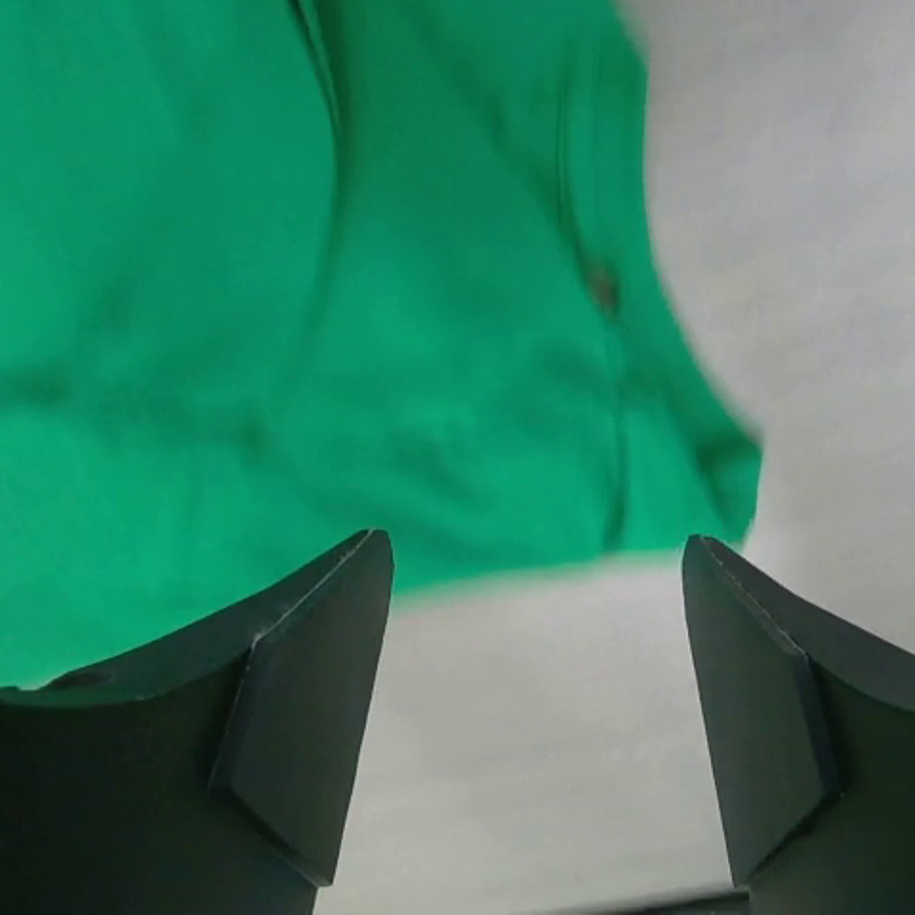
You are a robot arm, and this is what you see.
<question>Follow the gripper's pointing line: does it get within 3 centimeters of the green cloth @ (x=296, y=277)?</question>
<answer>no</answer>
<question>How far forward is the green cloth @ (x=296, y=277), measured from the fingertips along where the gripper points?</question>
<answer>11.9 centimeters</answer>
